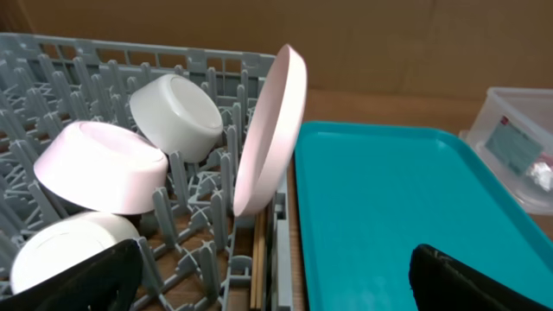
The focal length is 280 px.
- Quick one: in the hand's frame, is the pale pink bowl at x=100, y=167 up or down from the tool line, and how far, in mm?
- 41 mm down.
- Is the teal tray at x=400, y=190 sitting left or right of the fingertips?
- Right.
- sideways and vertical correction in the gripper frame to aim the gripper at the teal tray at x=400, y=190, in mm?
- 176 mm right; 148 mm down.
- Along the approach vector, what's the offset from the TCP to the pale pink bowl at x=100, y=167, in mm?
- 139 mm.
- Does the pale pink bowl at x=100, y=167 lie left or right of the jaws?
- Left.
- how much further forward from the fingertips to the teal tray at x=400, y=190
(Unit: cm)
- 26.8 cm.
